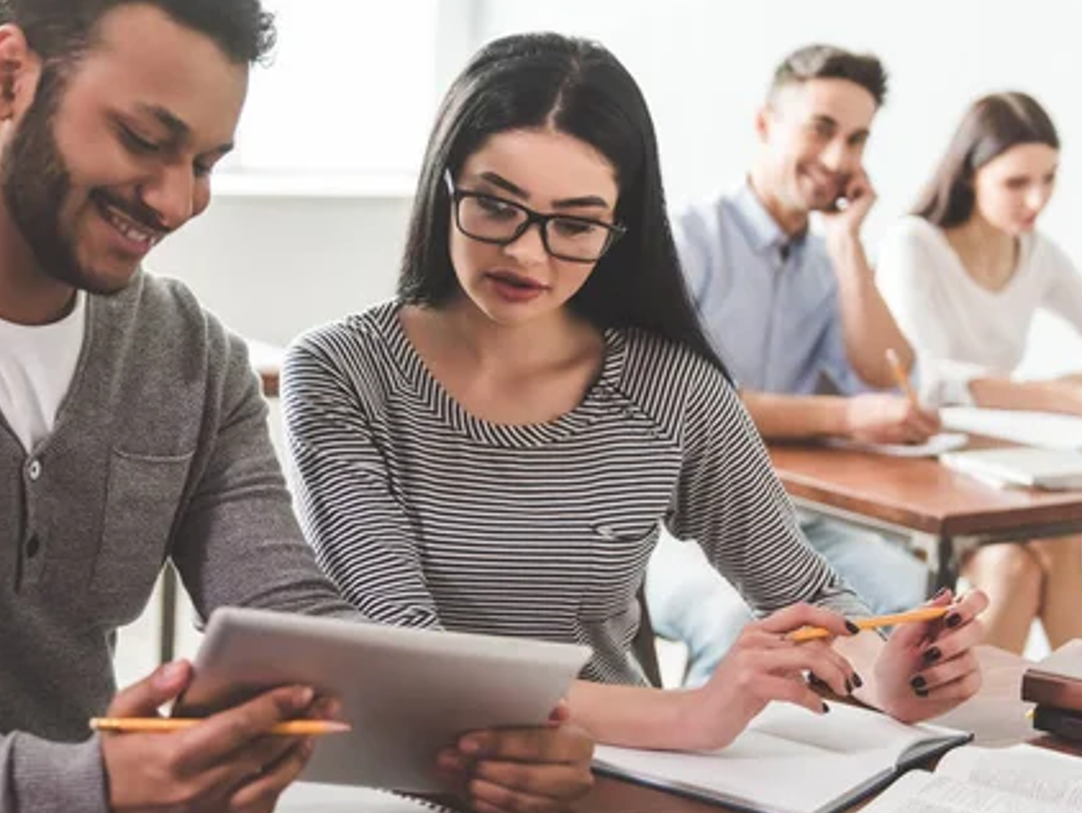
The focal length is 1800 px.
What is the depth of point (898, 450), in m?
2.95
